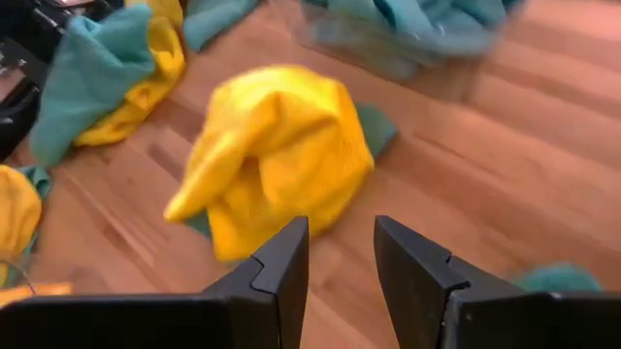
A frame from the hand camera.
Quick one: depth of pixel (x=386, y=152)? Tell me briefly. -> The distance from the camera to pixel (x=386, y=152) is 0.310 metres.
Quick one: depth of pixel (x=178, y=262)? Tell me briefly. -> The distance from the camera to pixel (x=178, y=262) is 0.333 metres.
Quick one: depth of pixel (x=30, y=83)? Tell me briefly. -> The distance from the camera to pixel (x=30, y=83) is 0.481 metres.
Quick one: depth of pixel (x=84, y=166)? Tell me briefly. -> The distance from the camera to pixel (x=84, y=166) is 0.421 metres.
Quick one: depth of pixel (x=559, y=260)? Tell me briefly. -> The distance from the camera to pixel (x=559, y=260) is 0.241 metres.
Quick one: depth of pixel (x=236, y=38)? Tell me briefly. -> The distance from the camera to pixel (x=236, y=38) is 0.425 metres.
